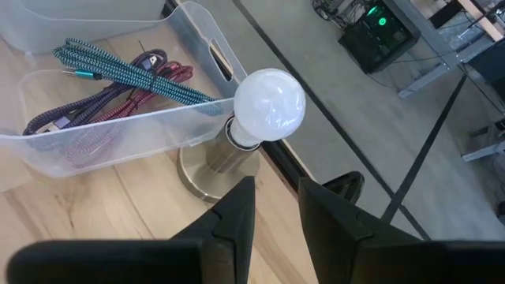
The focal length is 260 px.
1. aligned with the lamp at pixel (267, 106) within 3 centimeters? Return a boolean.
True
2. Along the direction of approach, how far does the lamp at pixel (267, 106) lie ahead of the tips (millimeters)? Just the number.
95
